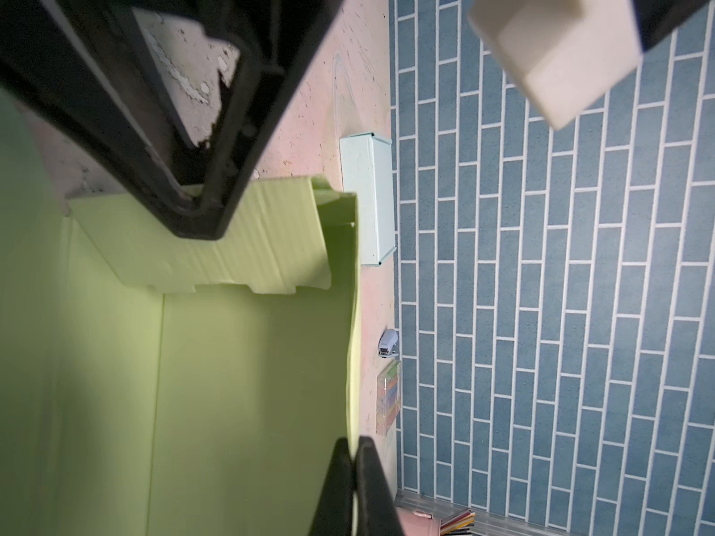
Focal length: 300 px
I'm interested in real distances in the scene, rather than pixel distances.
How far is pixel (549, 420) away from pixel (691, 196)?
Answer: Roughly 0.466m in a straight line.
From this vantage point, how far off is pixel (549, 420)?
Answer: Pixel (549, 420) sits about 0.650m away.
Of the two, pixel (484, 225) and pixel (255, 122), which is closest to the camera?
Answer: That would be pixel (255, 122).
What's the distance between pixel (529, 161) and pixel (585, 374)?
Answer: Close to 0.415m.
